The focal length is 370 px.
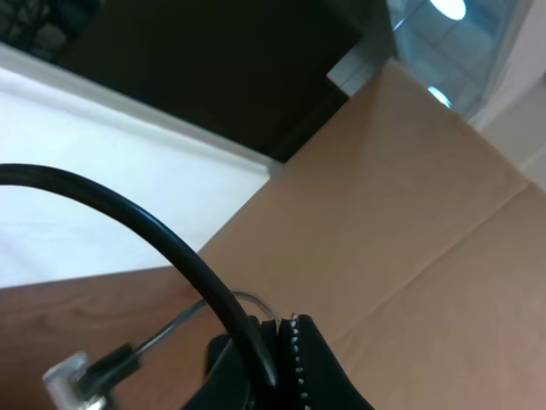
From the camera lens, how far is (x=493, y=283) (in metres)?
0.757

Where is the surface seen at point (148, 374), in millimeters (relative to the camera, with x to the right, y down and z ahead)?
(-238, 323, 705)

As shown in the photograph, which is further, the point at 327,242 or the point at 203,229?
the point at 203,229

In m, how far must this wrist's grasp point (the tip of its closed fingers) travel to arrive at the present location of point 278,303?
0.879

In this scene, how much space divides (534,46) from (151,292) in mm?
2182

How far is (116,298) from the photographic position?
2.565 feet

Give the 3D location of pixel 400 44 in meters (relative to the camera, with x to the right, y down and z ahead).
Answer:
(0.347, -0.433, 0.993)

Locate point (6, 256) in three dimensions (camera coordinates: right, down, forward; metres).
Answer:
(-0.407, 0.079, 0.563)

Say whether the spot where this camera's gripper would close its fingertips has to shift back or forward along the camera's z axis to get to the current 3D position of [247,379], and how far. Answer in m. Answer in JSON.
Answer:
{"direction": "back", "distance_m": 0.028}

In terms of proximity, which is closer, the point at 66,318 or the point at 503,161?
the point at 66,318

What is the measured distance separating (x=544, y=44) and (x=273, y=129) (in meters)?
2.002

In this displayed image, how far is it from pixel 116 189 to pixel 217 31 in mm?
304

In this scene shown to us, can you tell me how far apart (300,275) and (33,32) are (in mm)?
719

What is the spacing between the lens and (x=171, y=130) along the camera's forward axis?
2.000 feet

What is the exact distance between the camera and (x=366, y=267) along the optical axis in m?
0.861

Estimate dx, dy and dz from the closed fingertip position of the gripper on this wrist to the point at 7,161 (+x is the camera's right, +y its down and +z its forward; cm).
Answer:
(-31.7, -8.6, 34.5)

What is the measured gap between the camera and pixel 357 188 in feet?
2.877

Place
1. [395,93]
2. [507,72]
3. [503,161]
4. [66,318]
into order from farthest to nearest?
[507,72], [395,93], [503,161], [66,318]

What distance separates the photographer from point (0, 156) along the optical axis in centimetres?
43.0

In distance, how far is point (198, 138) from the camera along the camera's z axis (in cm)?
68.1

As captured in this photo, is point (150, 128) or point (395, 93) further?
point (395, 93)

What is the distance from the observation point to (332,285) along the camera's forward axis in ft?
2.927

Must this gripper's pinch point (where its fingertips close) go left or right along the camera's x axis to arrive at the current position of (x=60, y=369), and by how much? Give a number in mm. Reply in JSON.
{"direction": "left", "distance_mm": 133}

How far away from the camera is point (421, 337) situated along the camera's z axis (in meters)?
0.805

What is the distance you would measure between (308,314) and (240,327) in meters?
0.878

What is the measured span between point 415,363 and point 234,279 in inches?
19.10

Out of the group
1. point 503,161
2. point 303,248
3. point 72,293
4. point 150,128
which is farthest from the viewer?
point 303,248
